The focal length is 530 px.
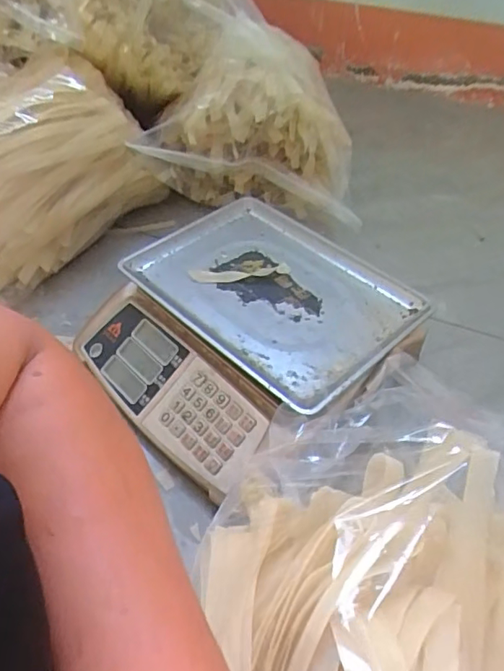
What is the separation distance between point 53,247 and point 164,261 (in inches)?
7.29

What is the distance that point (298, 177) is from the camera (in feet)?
2.99

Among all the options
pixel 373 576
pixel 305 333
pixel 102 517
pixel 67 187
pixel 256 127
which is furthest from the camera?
pixel 256 127

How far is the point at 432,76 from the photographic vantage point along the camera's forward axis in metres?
1.29

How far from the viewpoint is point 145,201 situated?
36.43 inches

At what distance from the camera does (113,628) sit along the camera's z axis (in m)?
0.19

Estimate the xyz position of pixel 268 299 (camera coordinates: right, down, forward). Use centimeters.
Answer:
(2.0, -4.6, 67.1)

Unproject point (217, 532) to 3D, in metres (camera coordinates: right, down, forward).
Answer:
(-0.026, 0.152, 0.411)

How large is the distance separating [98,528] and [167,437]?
396mm

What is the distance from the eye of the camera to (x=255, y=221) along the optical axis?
2.574 feet

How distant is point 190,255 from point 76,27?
0.39 metres

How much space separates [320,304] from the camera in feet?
2.18

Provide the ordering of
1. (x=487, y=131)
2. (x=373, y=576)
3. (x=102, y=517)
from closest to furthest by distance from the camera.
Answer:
1. (x=102, y=517)
2. (x=373, y=576)
3. (x=487, y=131)

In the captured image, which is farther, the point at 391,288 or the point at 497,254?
the point at 497,254

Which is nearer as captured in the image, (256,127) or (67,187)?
(67,187)

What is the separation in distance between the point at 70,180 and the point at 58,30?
0.22 meters

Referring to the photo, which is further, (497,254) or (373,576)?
(497,254)

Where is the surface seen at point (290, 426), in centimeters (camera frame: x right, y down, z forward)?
(3.9, 9.2, 54.0)

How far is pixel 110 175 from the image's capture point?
832 millimetres

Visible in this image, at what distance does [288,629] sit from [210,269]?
48.6cm

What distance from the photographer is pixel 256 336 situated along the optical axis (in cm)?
62.3

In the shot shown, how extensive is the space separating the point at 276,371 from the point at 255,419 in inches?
2.26

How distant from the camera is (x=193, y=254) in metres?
0.74
